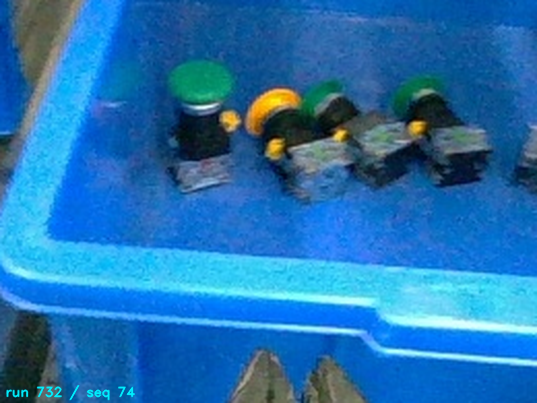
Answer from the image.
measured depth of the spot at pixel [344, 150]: 0.544 metres.
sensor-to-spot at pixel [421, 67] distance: 0.664 metres.
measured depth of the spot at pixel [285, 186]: 0.544 metres.
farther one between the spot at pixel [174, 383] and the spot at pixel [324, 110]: The spot at pixel [324, 110].
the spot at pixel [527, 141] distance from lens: 0.558 metres.
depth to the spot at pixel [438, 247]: 0.519 metres.
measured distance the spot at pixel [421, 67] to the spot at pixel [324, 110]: 0.136 metres.
